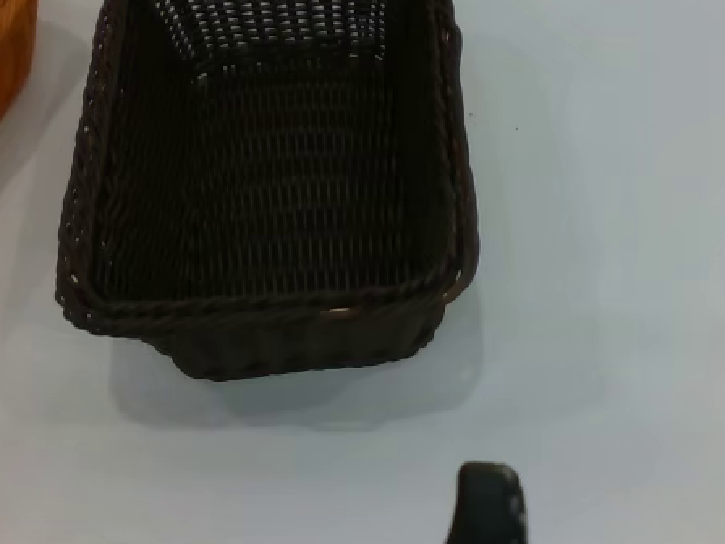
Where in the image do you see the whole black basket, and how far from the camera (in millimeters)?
[269, 141], 630 millimeters

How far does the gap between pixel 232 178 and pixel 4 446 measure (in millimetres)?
204

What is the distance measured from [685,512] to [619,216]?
18.7 cm

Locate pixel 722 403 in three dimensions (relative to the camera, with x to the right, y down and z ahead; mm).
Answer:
(193, 71, 526)

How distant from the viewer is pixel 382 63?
2.169ft

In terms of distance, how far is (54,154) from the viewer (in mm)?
635

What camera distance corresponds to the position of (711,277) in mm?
572

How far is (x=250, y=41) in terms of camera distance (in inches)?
26.19

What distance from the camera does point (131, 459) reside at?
51.2cm

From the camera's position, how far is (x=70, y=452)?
0.516 metres

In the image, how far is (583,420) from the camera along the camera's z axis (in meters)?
0.522

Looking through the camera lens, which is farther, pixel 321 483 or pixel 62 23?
pixel 62 23

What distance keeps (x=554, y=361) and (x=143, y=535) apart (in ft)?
0.765

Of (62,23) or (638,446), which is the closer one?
(638,446)

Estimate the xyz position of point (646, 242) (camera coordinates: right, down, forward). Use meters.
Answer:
(0.171, -0.018, 0.588)

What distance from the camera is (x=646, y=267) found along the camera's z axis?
0.577 metres

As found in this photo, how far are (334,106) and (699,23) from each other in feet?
0.882
